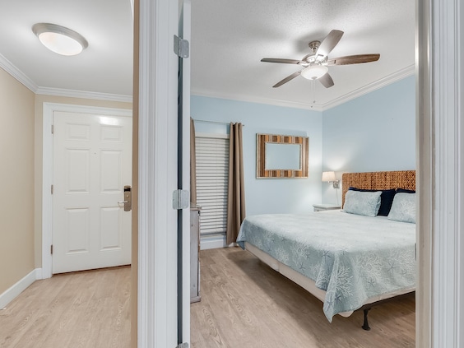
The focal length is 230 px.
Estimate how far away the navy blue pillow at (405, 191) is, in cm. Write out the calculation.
Endpoints: (396, 190), (415, 191)
Real size ~ 25.8 cm
Apparent size = sqrt((415 - 396)**2 + (191 - 190)**2) = 19 px
Distance = focal length * real size / apparent size = 230 * 25.8 / 19 = 312.3 cm
